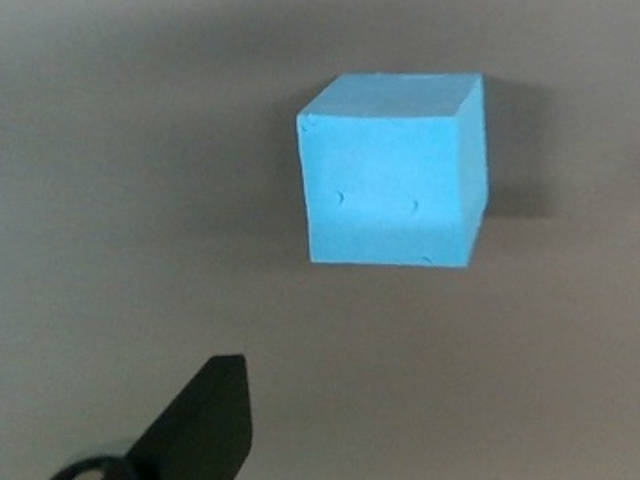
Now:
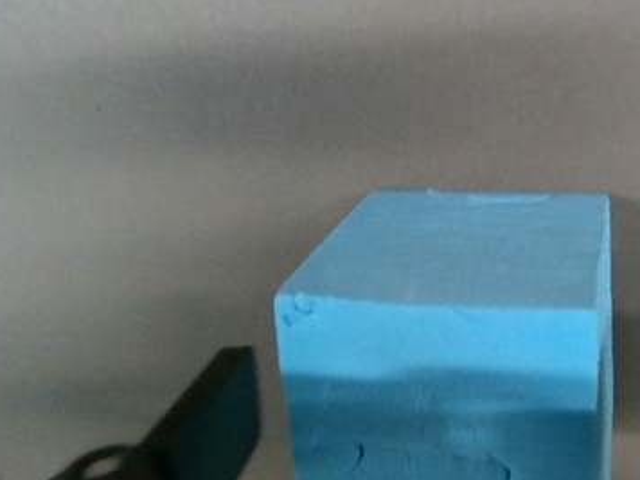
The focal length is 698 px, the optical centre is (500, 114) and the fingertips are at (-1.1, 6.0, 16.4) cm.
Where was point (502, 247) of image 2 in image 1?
[415, 96]
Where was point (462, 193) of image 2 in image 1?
[396, 74]
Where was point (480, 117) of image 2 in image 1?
[406, 32]
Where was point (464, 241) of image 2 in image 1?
[395, 94]
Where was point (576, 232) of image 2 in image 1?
[457, 89]
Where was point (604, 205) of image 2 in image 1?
[477, 78]
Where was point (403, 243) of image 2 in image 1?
[362, 95]
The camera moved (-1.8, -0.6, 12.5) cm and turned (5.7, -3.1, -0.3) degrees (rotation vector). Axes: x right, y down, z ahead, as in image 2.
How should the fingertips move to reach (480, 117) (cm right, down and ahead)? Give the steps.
Same point in image 1: (406, 32)
Lens distortion: small
Corrected for the turn = (406, 32) rotated by (-5.7, 3.1, 0.3) degrees = (445, 102)
Shift in x = 445 - 480 = -35 px
Pixels from centre = 445 - 500 = -55 px
Depth = (focal length * move right - pixels from centre * move ahead) / shift = (698 * (-1.8) - (-55) * 12.5) / (-35) = (-1256.4 - (-687.5)) / (-35) = -568.9 / (-35) = 16.3 cm
Right of the camera = (x - centre x) * depth / focal length = (480 - 500) * 16.3 / 698 = -0.5 cm
Down from the camera = (y - centre y) * depth / focal length = (117 - 114) * 16.3 / 698 = 0.1 cm
From the fingertips = (right, down, depth) - fingertips = (-0.5, 0.1, 16.3) - (-1.1, 6.0, 16.4) = (0.6, -5.9, -0.1) cm
Between the fingers? no
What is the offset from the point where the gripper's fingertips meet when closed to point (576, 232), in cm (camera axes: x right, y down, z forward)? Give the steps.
Same point in image 1: (457, 89)
Lens distortion: small
Corrected for the turn = (457, 89) rotated by (-5.7, 3.1, 0.3) degrees = (495, 158)
Shift in x = 495 - 576 = -81 px
Pixels from centre = 495 - 500 = -5 px
Depth = (focal length * move right - pixels from centre * move ahead) / shift = (698 * (-1.8) - (-5) * 12.5) / (-81) = (-1256.4 - (-62.5)) / (-81) = -1193.9 / (-81) = 14.7 cm
Right of the camera = (x - centre x) * depth / focal length = (576 - 500) * 14.7 / 698 = 1.6 cm
Down from the camera = (y - centre y) * depth / focal length = (232 - 114) * 14.7 / 698 = 2.5 cm
From the fingertips = (right, down, depth) - fingertips = (1.6, 2.5, 14.7) - (-1.1, 6.0, 16.4) = (2.7, -3.5, -1.7) cm
Between the fingers? no
